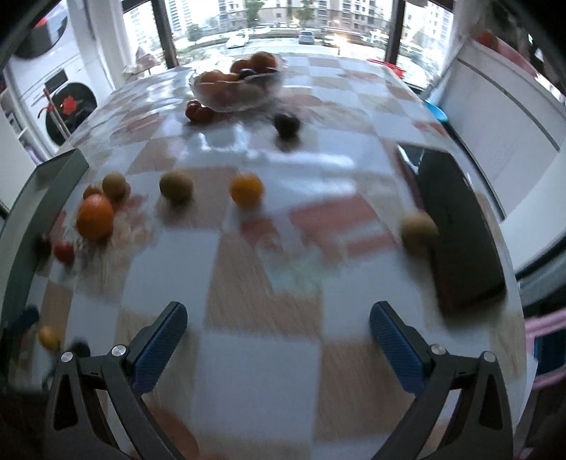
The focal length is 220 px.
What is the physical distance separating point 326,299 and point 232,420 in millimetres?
88

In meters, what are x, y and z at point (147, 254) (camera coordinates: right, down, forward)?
(-0.093, 0.008, 0.136)

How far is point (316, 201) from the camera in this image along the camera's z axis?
0.498ft

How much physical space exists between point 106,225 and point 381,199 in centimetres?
22.0

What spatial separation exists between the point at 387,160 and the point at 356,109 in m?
0.101

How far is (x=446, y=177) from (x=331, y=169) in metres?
0.112

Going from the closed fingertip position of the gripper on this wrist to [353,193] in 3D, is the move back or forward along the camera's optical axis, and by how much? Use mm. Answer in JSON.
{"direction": "forward", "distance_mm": 25}

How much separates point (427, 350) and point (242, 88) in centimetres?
26.2

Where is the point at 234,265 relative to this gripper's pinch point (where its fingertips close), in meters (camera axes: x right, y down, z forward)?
(-0.028, -0.022, 0.001)

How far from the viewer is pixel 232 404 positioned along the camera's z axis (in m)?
0.091

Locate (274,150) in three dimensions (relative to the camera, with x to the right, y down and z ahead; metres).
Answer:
(-0.003, -0.081, 0.181)

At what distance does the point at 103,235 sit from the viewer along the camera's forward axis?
139 millimetres

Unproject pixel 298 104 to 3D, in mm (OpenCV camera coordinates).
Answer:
(26, -169, 228)

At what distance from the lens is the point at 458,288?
103mm

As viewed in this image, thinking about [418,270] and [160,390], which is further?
[418,270]

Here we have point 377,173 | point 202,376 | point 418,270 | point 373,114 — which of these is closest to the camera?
point 202,376

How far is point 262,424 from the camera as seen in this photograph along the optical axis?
0.085 metres

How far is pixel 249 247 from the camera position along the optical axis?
13.6 cm

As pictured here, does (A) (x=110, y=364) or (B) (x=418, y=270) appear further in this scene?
(B) (x=418, y=270)

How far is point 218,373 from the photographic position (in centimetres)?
9.9

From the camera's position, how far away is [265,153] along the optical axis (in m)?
0.180

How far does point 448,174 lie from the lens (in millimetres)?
149

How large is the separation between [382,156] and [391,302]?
0.445 feet

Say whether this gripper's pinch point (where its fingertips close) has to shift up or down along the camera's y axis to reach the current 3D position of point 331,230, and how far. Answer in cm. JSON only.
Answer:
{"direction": "up", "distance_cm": 4.4}

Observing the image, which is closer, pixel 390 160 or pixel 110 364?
pixel 110 364

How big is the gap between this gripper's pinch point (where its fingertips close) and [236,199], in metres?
0.073

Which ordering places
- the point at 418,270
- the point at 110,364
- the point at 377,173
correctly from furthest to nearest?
1. the point at 377,173
2. the point at 418,270
3. the point at 110,364
